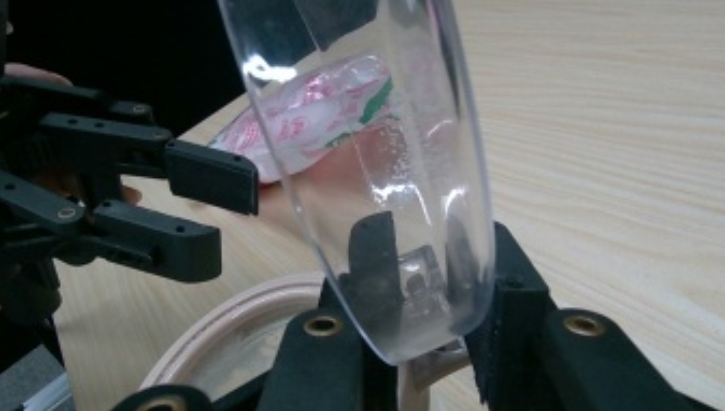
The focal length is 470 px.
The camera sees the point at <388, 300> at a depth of 2.6 inches.
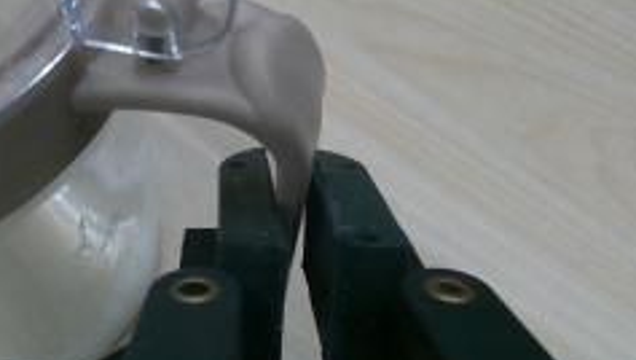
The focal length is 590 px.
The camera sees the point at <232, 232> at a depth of 3.0 inches.
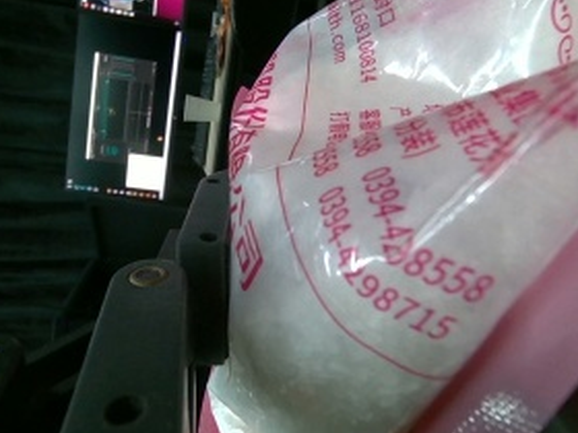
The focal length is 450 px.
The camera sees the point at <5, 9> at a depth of 70.1 inches.
